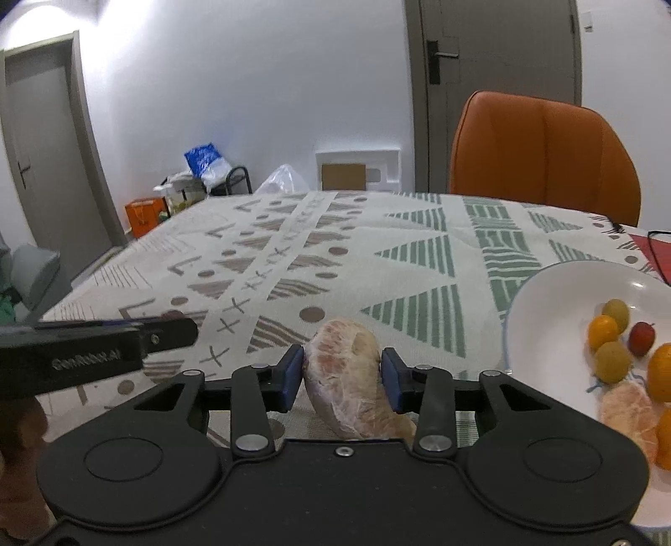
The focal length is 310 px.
Q: depth of point (289, 35)
No need to be exact. Spell it out.
A: one hundred twenty-seven centimetres
Q: Point (420, 147) farther than point (491, 259) by? No need to be exact. Spell it out.
A: one hundred twenty centimetres
Q: whether point (395, 197) is farther from the viewer than point (305, 27)
A: no
Q: depth from camera for point (347, 82)
No need to be exact. Spell it out.
A: one hundred thirty-seven centimetres
